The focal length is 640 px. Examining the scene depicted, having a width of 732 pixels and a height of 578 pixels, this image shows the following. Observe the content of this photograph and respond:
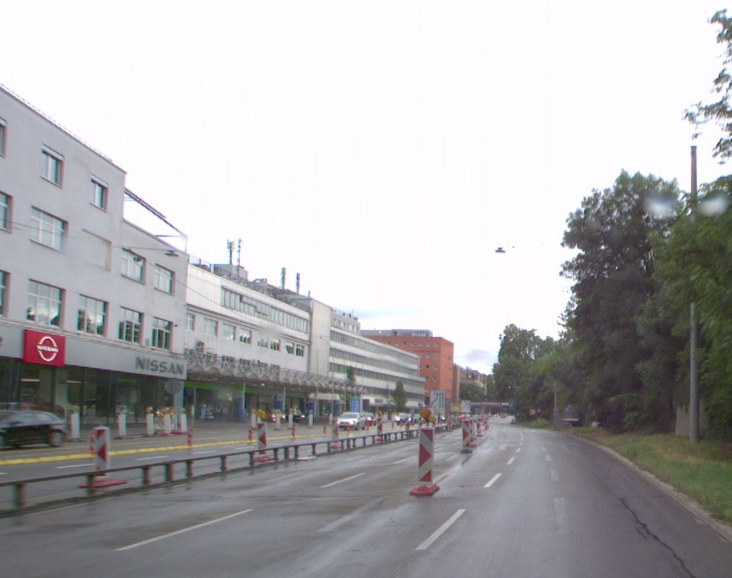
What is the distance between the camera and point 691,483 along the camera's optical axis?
1029cm

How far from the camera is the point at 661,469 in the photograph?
12.7 meters

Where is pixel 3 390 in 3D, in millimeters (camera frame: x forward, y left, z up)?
(38449, 16963, -5477)

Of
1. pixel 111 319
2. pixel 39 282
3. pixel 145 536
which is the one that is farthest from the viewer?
pixel 111 319

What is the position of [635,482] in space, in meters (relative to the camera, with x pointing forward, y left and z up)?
(12.67, -5.83, -4.08)

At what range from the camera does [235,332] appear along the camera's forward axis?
88344 mm

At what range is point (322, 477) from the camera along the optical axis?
16567 millimetres

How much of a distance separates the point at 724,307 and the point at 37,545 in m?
11.3

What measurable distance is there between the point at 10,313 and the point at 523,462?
29.9 metres

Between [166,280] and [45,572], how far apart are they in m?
49.6

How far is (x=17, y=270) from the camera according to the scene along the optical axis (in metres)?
40.3

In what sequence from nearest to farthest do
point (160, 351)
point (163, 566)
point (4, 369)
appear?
point (163, 566) → point (4, 369) → point (160, 351)

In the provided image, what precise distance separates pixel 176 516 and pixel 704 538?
800 cm

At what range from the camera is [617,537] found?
22.8 ft

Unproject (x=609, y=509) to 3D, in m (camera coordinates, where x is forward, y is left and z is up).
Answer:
(9.09, -3.75, -3.33)

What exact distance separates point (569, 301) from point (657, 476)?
74.7 feet

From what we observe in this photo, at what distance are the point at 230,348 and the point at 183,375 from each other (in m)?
30.1

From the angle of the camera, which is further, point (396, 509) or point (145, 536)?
point (396, 509)

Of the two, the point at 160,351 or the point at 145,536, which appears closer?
the point at 145,536

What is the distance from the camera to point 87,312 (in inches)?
1806

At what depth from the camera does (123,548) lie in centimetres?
837

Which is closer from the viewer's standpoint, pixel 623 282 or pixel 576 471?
pixel 576 471

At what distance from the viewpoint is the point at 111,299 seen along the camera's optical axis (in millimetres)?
48355
